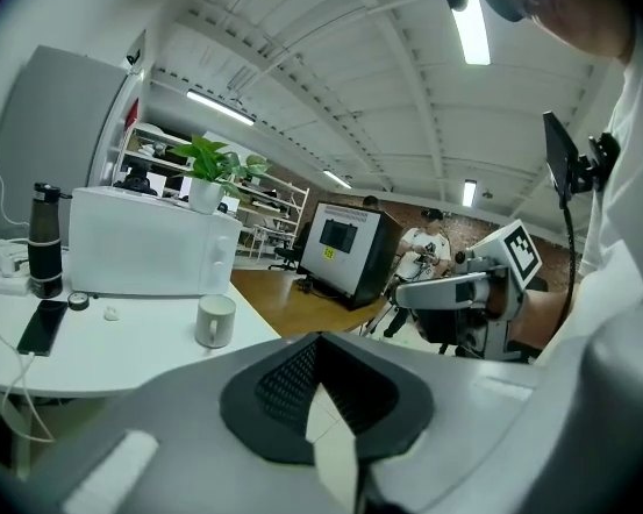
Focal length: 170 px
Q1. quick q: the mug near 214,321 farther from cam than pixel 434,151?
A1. No

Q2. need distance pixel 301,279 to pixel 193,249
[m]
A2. 0.642 m

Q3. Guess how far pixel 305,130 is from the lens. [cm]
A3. 310.8 cm

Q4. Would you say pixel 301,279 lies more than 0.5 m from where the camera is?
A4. Yes

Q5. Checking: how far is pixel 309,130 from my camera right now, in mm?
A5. 3069 mm

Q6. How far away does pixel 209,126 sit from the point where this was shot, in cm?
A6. 289.0 cm

